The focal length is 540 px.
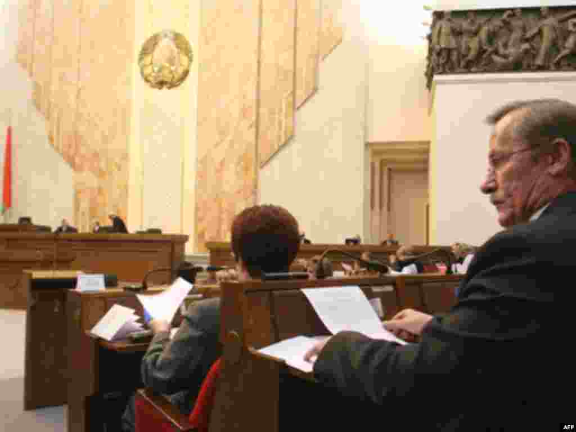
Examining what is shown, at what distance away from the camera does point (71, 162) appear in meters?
12.4

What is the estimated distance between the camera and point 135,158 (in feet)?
39.6

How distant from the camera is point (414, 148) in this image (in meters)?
10.6

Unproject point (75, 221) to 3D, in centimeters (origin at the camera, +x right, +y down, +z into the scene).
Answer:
(-481, 12, 1223)

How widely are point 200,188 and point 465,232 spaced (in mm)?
5588

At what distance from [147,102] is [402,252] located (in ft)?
30.1

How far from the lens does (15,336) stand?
6.48 metres

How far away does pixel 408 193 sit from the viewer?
36.9 feet

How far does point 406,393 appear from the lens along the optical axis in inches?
41.1

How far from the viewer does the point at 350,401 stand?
1.65 meters

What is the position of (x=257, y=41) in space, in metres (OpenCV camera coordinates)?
(-0.63, -3.60, 11.13)

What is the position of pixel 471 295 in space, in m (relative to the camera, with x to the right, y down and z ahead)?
(0.35, 0.15, 1.04)

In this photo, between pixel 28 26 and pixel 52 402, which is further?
pixel 28 26

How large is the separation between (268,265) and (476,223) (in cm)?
722

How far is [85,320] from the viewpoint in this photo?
2889 millimetres

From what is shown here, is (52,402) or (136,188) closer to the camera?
(52,402)

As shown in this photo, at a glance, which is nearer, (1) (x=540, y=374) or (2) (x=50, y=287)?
(1) (x=540, y=374)

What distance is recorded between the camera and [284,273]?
174cm

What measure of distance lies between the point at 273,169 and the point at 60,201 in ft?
17.0

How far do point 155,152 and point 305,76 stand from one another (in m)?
3.71

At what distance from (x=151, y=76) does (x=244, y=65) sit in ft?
7.47

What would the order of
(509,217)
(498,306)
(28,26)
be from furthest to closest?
1. (28,26)
2. (509,217)
3. (498,306)

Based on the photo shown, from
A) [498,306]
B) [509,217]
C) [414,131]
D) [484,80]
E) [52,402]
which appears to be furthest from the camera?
[414,131]
